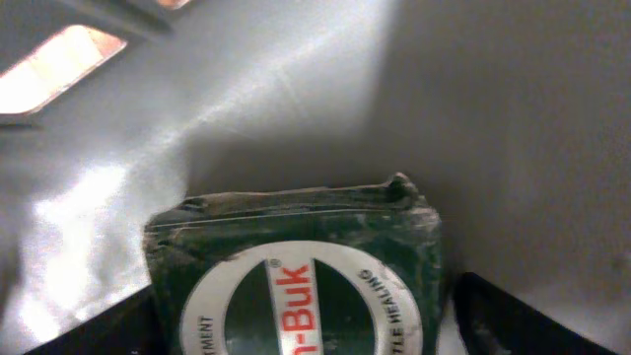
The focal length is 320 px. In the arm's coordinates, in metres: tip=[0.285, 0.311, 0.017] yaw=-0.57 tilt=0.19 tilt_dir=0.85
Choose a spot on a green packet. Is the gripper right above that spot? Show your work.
Green packet: pixel (294, 271)
Where the gripper would land: (314, 291)
Error right in the picture ≈ -0.005 m
Error up in the picture ≈ 0.017 m
Picture right, in the arm's axes = (cos(yaw), sin(yaw)) = (cos(-0.57), sin(-0.57)) = (0.842, -0.540)
Picture up, in the arm's axes = (-sin(yaw), cos(yaw)) = (0.540, 0.842)
Move = error right · picture right + error up · picture up = -0.005 · (0.842, -0.540) + 0.017 · (0.540, 0.842) = (0.005, 0.017) m
New position = tip + move = (0.285, 0.311) + (0.005, 0.017) = (0.290, 0.328) m
Length of the move = √(0.005² + 0.017²) = 0.018 m
Lined up (within 0.02 m)? 0.018 < 0.02, so yes
